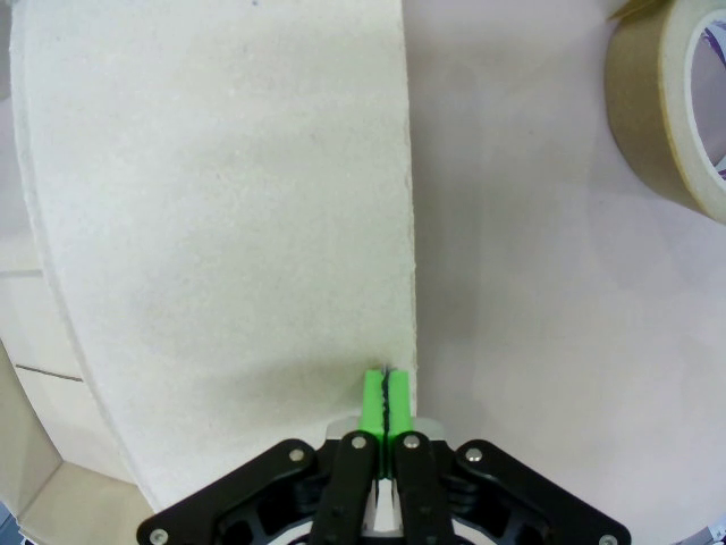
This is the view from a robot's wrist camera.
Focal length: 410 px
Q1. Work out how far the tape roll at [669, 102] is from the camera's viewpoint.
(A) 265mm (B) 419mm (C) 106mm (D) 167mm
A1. C

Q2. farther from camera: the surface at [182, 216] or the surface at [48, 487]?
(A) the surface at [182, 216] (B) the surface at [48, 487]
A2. B

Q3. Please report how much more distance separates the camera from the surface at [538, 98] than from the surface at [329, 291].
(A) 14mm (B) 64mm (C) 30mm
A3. C

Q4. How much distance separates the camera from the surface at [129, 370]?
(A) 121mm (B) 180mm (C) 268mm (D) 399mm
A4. A

